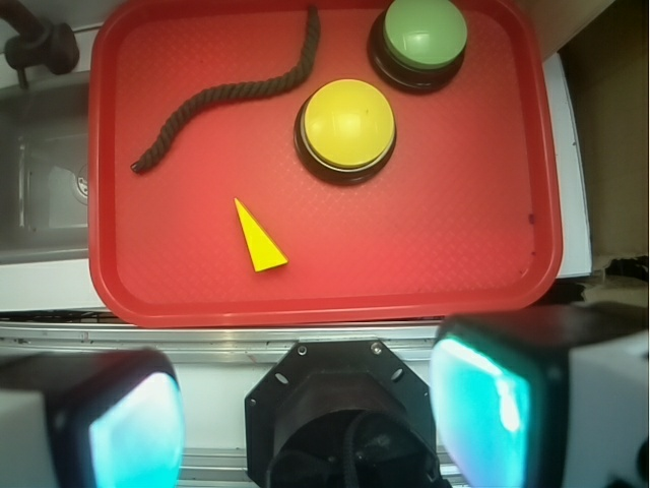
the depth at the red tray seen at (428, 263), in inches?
Approximately 12.1 in.

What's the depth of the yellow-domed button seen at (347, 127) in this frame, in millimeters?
That's 277 mm.

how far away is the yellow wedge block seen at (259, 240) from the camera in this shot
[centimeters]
Looks like 29.6 cm.

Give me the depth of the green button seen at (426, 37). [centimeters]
That's 28.2 cm.

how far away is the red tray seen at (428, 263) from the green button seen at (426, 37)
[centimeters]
Straight line: 20.1 cm.

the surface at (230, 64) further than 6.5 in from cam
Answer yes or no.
yes

